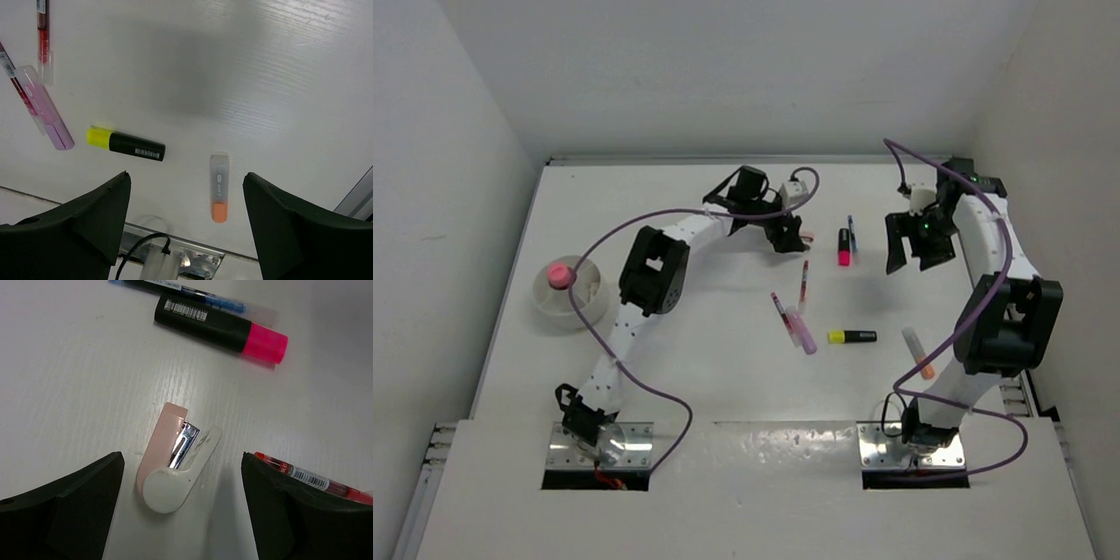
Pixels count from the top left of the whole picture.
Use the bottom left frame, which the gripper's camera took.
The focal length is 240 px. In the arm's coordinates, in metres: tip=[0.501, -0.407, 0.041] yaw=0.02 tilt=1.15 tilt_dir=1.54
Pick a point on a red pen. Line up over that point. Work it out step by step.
Red pen: pixel (319, 481)
Going straight down, the gripper lands at: (179, 460)
Gap right in the image ≈ 0.104 m
Gap up in the image ≈ -0.013 m
Image right, in the arm's axes = (cos(yaw), sin(yaw)) = (cos(0.02), sin(0.02)) = (1.000, 0.020)
Image up, in the arm's axes = (-sin(yaw), cos(yaw)) = (-0.020, 1.000)
Move = gap right · image right + gap up · image up = 0.104 · (1.000, 0.020) + (-0.013) · (-0.020, 1.000) = (0.104, -0.011) m
Goal = tip + move = (0.501, -0.407) + (0.104, -0.011) = (0.605, -0.418) m
Length of the move = √(0.104² + (-0.011)²) = 0.105 m
Lined up before the move (within 0.02 m)? 0.105 ≥ 0.02, so no
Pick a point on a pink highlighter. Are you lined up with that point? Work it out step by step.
Pink highlighter: pixel (219, 329)
Going straight down, the gripper lands at: (179, 460)
Gap right in the image ≈ 0.030 m
Gap up in the image ≈ 0.098 m
Image right, in the arm's axes = (cos(yaw), sin(yaw)) = (cos(0.02), sin(0.02)) = (1.000, 0.020)
Image up, in the arm's axes = (-sin(yaw), cos(yaw)) = (-0.020, 1.000)
Move = gap right · image right + gap up · image up = 0.030 · (1.000, 0.020) + 0.098 · (-0.020, 1.000) = (0.028, 0.099) m
Goal = tip + move = (0.501, -0.407) + (0.028, 0.099) = (0.529, -0.308) m
Length of the move = √(0.028² + 0.099²) = 0.103 m
Lined up (within 0.02 m)? 0.103 ≥ 0.02, so no
